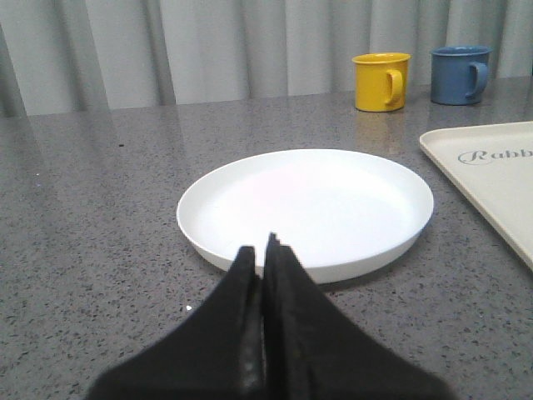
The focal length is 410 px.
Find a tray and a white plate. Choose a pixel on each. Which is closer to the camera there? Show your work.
Tray: pixel (485, 158), depth ≈ 37.2 cm
White plate: pixel (348, 210), depth ≈ 31.3 cm
Compare the depths: 31.3 < 37.2
Answer: white plate
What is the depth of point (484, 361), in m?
0.180
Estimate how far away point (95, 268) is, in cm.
27.3
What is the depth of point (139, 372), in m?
0.057
